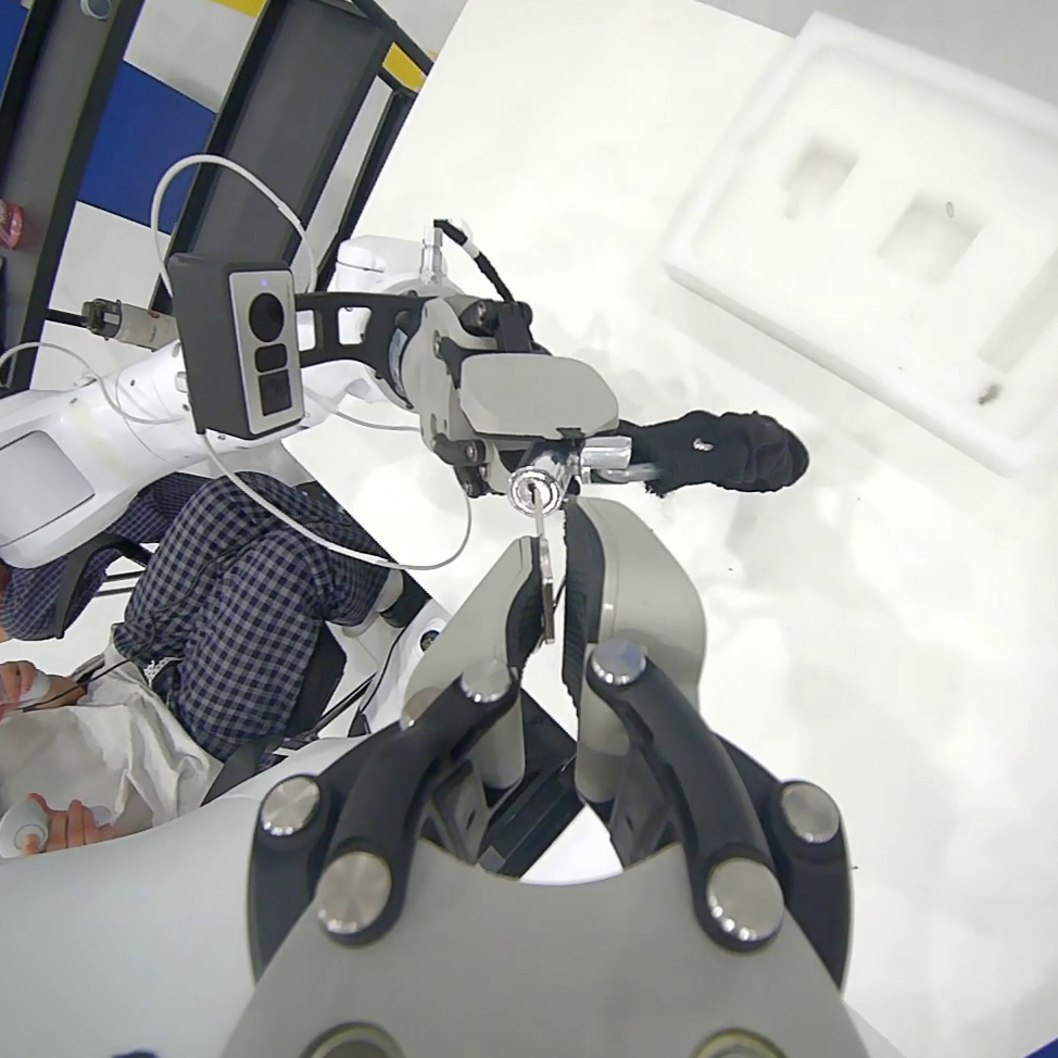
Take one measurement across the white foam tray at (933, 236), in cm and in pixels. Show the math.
Actual size ≈ 21.6 cm
Edges: (851, 383), (1022, 93)
Size in the image = √((1022 - 851)² + (383 - 93)²) = 337 px
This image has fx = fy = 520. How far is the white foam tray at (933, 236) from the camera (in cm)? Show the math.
Depth = focal length × actual size / size in the image = 520 × 21.6 / 337 = 33.3 cm
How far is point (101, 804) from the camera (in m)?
0.74
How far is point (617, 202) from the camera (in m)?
0.46
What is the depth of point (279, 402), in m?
0.22
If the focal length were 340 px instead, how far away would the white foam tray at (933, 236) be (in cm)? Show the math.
Depth = focal length × actual size / size in the image = 340 × 21.6 / 337 = 21.8 cm
